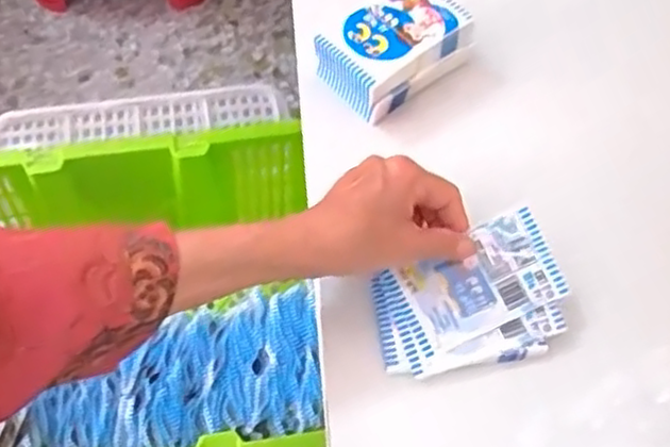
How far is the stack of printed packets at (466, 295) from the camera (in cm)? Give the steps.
Edges: (380, 352), (558, 266)
True size ~ 12.7 cm
Apparent size = sqrt((558 - 380)**2 + (352 - 266)**2) = 198 px
Focal length ~ 740 px
Distance = focal length * true size / apparent size = 740 * 12.7 / 198 = 47.5 cm
